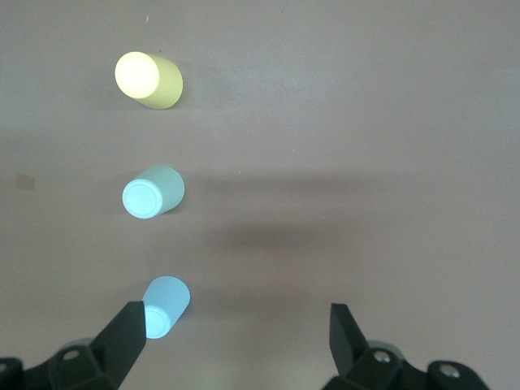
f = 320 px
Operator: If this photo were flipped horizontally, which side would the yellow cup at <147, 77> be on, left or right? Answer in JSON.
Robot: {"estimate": "right"}
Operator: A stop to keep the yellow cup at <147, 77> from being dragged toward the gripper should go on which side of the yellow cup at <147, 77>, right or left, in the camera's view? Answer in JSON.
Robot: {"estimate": "right"}
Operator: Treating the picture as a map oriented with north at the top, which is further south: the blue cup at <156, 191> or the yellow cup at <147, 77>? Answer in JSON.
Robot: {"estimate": "the blue cup"}
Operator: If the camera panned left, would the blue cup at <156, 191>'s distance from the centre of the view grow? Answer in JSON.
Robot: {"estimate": "no"}
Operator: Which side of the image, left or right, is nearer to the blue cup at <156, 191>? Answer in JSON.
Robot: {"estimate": "left"}
